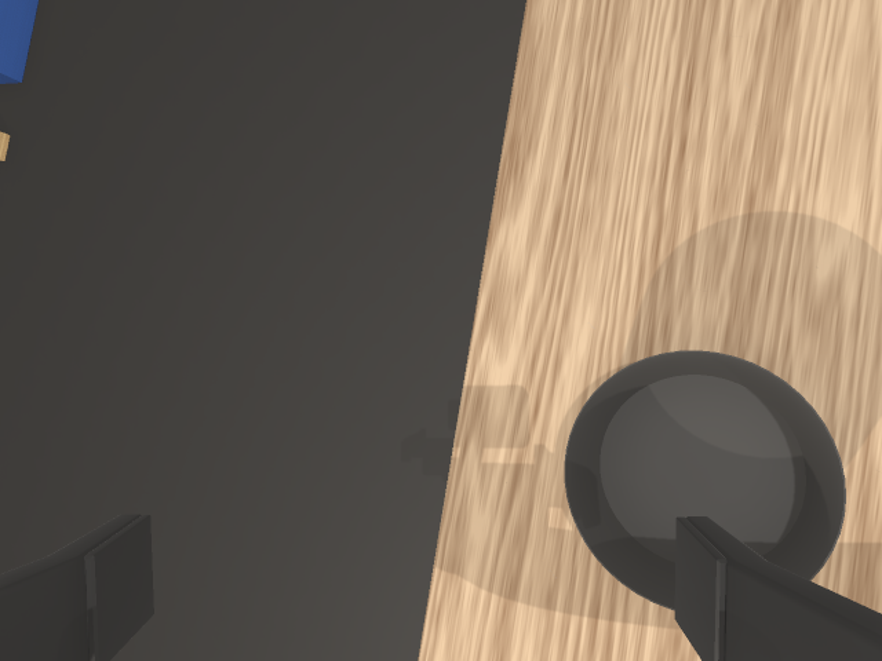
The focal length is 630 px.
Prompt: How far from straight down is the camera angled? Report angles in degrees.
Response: 25

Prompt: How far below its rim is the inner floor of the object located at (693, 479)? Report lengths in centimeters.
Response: 6.6

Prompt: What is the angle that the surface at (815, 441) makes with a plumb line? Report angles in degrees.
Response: 11

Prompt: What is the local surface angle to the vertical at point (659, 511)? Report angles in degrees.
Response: 90

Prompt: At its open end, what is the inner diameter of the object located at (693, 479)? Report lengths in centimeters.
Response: 15.5

